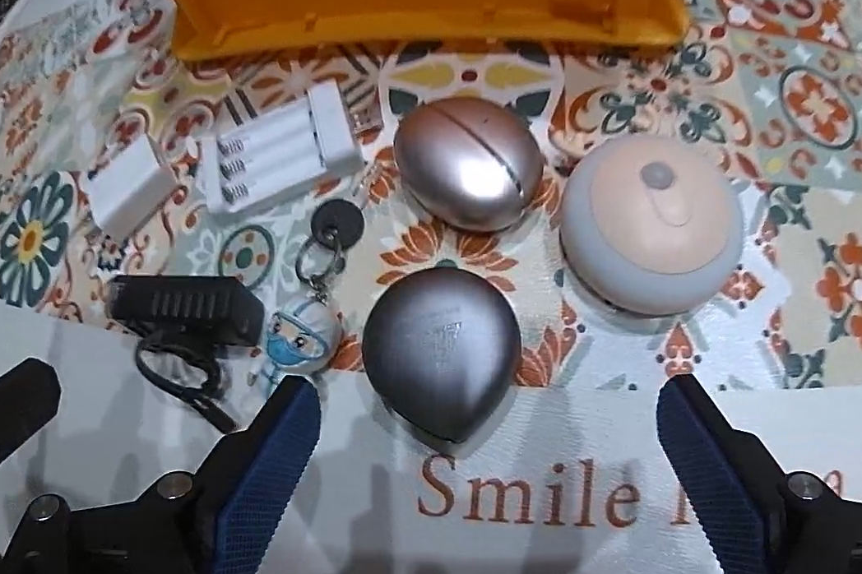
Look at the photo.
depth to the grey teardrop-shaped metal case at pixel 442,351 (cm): 16
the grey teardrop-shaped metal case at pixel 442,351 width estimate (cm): 5
